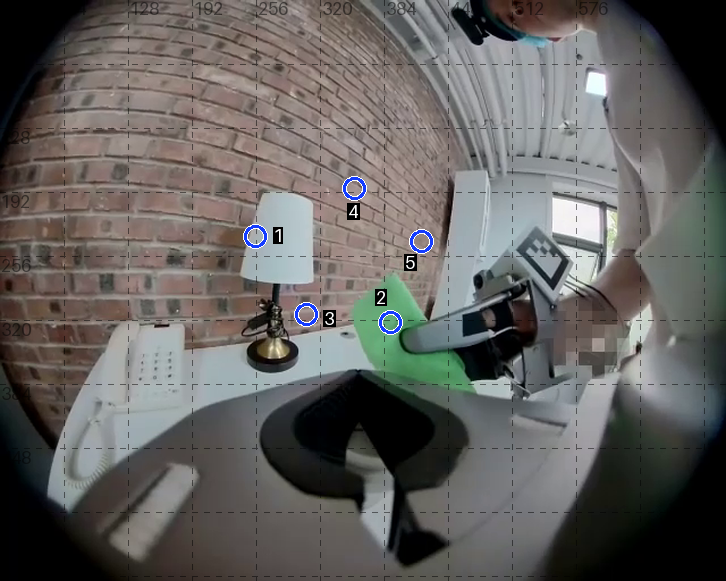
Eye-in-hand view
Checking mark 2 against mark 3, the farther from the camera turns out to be mark 3.
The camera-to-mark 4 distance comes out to 23.4 inches.
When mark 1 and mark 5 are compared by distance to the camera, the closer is mark 1.
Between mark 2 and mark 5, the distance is 42.0 inches.
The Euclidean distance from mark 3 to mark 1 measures 13.7 inches.
